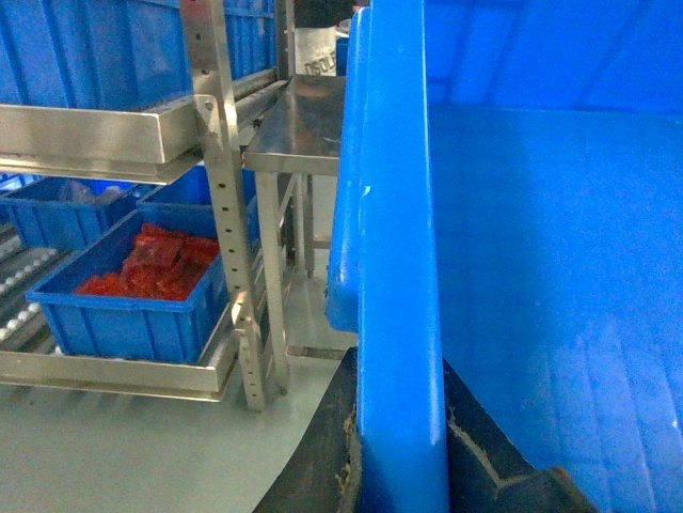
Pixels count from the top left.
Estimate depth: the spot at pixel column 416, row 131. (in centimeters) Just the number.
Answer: 9.4
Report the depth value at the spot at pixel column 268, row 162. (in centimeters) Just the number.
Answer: 82.0
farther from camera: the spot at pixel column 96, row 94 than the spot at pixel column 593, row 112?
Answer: yes
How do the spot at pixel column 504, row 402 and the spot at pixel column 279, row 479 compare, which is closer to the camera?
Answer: spot at pixel column 279, row 479
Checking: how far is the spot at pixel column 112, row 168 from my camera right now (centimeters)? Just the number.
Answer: 63.5
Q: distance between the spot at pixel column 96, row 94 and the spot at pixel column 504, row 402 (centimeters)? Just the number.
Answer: 66.3
